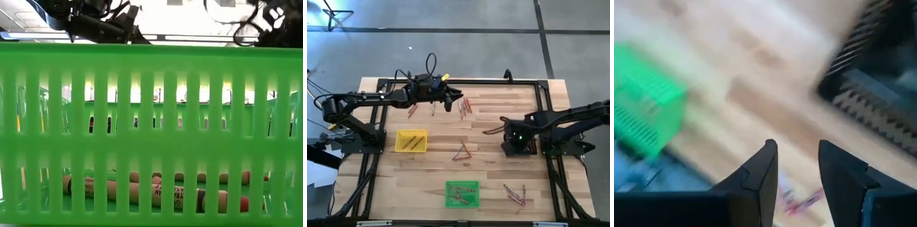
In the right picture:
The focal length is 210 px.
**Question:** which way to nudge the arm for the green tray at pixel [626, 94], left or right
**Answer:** Left.

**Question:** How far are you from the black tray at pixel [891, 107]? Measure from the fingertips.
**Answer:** 0.119 m.

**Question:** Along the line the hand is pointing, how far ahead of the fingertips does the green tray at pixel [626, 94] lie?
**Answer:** 0.228 m.

